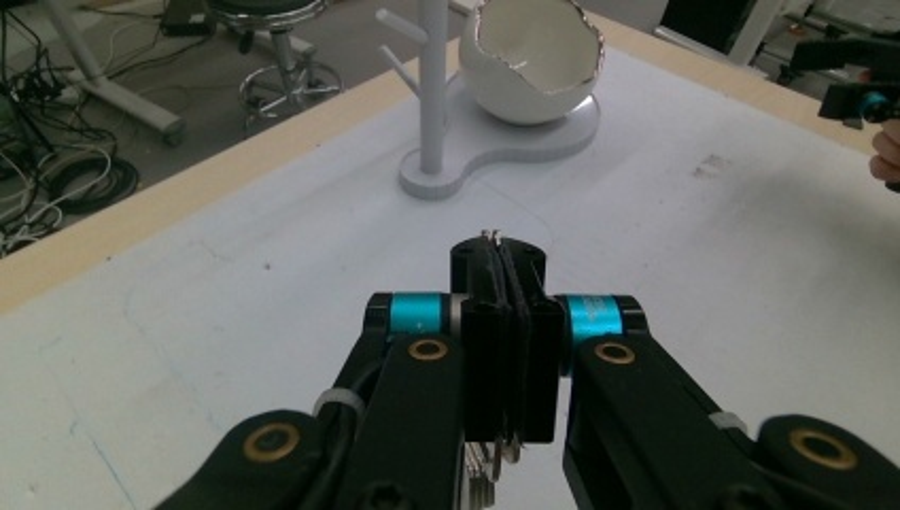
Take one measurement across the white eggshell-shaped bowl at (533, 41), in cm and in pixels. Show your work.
Real size ≈ 13.3 cm
Edges: (461, 62), (601, 62)
Size in the image = 601 - 461 = 140 px
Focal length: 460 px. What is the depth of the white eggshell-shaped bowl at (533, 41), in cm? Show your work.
Depth = focal length * real size / size in the image = 460 * 13.3 / 140 = 43.7 cm
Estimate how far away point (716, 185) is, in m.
0.439
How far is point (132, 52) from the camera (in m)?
1.770
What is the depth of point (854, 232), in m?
0.408
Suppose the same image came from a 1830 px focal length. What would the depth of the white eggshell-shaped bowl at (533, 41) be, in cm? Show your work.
Depth = focal length * real size / size in the image = 1830 * 13.3 / 140 = 173.8 cm
